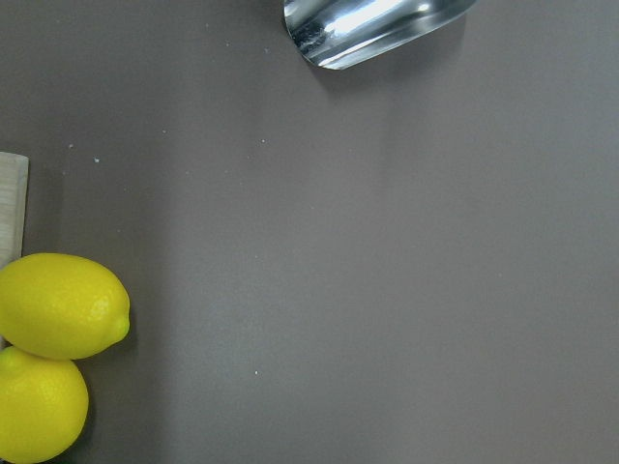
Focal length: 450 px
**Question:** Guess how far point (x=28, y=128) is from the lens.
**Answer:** 31.1 centimeters

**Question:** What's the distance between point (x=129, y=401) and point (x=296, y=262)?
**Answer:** 17.0 centimeters

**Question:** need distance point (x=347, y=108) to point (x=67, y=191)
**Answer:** 21.1 centimeters

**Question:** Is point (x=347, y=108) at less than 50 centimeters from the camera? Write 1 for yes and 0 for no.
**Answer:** 1

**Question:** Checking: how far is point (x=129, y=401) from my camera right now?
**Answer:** 34.8 centimeters

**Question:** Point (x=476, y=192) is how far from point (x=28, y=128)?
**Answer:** 33.2 centimeters

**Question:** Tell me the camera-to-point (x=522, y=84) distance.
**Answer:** 34.2 centimeters

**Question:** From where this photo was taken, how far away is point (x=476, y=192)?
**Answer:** 35.2 centimeters

